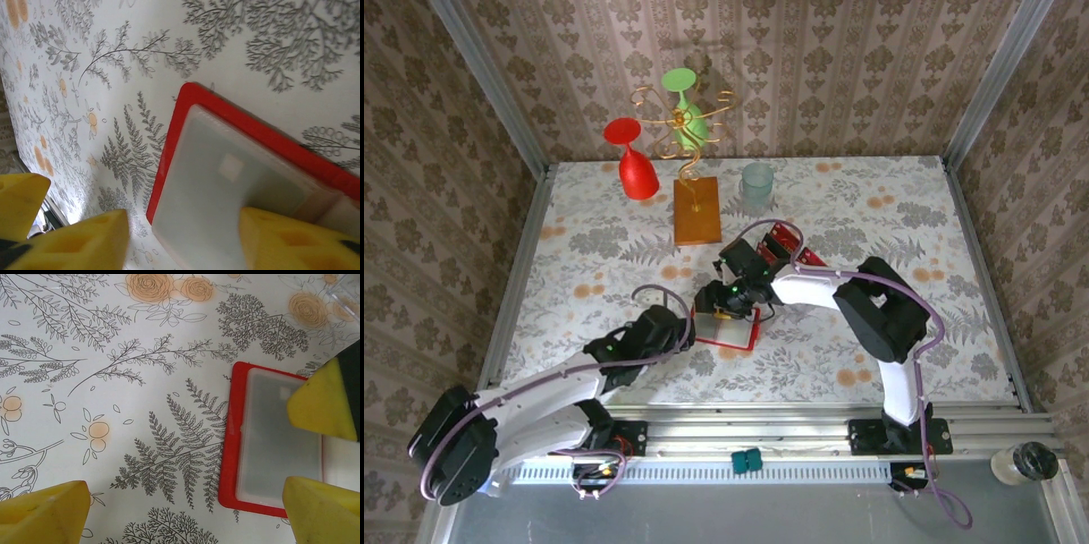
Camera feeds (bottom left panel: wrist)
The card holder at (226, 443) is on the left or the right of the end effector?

Right

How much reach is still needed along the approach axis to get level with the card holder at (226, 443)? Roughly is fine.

~6 centimeters

